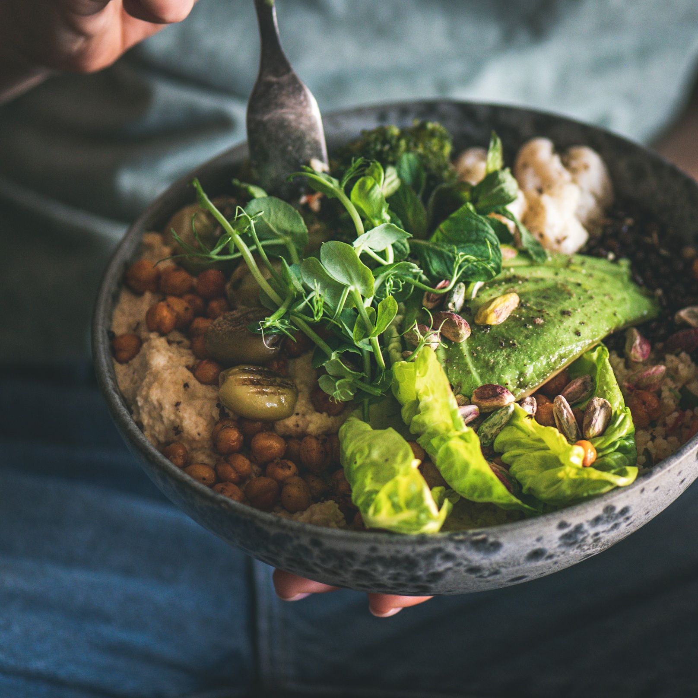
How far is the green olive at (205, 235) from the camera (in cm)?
57.9
